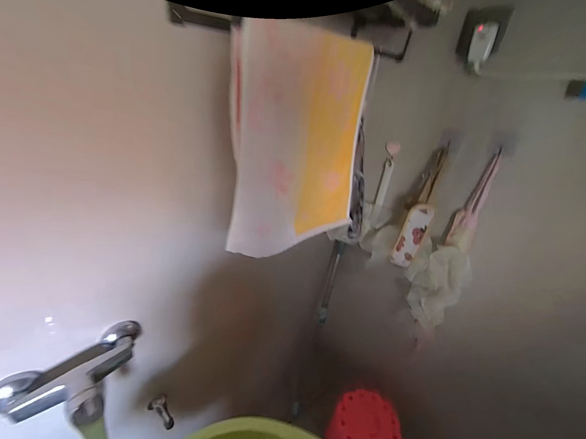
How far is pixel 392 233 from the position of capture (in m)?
0.79

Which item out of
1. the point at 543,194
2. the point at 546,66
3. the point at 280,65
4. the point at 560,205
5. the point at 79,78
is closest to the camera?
the point at 280,65

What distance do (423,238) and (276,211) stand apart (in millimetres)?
519

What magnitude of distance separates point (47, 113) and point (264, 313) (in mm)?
1125

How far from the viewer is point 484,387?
1.02m

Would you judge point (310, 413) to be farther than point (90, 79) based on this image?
Yes

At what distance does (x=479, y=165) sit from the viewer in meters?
0.70

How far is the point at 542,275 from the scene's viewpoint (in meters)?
0.79

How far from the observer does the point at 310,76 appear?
418mm

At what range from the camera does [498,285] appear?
97.4 cm

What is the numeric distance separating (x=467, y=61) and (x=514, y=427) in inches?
48.49

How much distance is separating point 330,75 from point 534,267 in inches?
33.30

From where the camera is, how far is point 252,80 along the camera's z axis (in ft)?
1.14

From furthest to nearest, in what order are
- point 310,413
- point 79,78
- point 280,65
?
point 310,413
point 79,78
point 280,65

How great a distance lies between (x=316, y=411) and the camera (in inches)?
44.57

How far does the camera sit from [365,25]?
0.66m

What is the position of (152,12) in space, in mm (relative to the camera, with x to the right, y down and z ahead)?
(-649, -959, 1225)

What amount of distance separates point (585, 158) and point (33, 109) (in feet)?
5.30

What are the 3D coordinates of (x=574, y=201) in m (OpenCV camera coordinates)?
(0.642, -0.041, 0.604)

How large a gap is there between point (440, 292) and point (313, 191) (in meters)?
0.55

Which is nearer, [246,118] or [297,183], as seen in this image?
[246,118]

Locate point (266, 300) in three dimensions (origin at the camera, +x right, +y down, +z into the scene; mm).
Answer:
(-114, 348, 1133)

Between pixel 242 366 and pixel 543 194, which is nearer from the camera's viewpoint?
pixel 543 194
